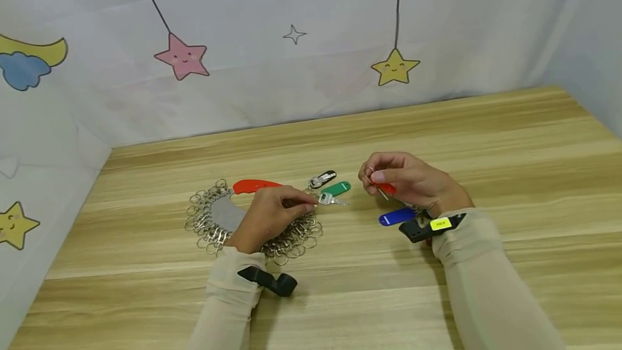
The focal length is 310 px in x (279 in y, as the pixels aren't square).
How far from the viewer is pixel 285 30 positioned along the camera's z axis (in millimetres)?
533

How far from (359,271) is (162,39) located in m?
0.553

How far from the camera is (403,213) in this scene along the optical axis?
515mm

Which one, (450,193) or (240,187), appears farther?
(240,187)

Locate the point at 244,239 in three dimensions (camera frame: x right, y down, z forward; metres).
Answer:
(-0.093, 0.100, 0.425)

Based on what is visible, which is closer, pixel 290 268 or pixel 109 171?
pixel 290 268

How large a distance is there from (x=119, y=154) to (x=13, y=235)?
0.925ft

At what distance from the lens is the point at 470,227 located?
40.8cm

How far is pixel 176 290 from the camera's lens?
46.7cm

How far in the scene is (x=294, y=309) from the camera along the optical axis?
0.433 metres

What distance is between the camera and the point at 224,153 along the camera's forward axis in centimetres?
65.5

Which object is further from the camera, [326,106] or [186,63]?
[326,106]

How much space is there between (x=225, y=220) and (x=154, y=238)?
0.132 metres

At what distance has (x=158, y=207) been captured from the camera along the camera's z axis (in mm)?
572

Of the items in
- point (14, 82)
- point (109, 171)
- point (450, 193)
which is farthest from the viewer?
point (109, 171)

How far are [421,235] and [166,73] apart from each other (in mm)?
558

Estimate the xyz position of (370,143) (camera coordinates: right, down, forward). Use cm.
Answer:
(11.3, -7.0, 61.3)

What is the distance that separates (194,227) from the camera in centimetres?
53.7

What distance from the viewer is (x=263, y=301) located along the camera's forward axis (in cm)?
44.6

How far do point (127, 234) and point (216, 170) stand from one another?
0.210 metres

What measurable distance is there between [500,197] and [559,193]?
81 mm

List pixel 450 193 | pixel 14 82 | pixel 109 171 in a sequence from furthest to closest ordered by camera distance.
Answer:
pixel 109 171 > pixel 14 82 > pixel 450 193

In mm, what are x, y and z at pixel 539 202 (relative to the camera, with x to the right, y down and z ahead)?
(340, 45, 500)
